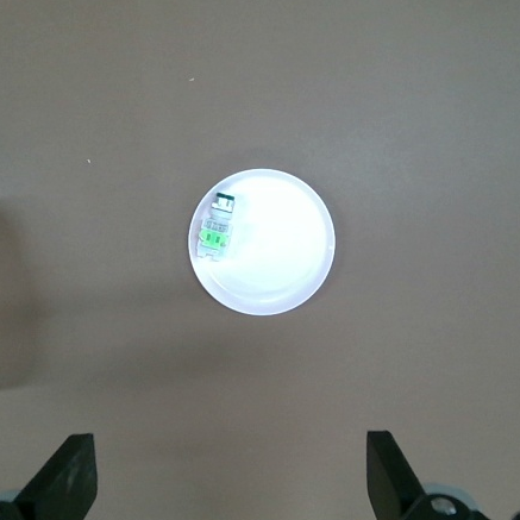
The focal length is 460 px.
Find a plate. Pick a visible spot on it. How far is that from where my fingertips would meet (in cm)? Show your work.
Where the fingertips would meet: pixel (231, 440), depth ≈ 16.4 cm
Plate: pixel (263, 254), depth ≈ 59.7 cm
Ahead = object depth - fingertip depth = 59.7 - 16.4 = 43.3 cm
Right of the fingertips ≈ 1.2 cm
Down from the fingertips ≈ -8.4 cm
Total distance = sqrt(ahead^2 + right^2 + down^2) = sqrt(43.3^2 + 1.2^2 + (-8.4)^2) = 44.1 cm
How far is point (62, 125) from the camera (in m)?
0.584
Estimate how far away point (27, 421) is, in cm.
63.3
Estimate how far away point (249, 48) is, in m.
0.568
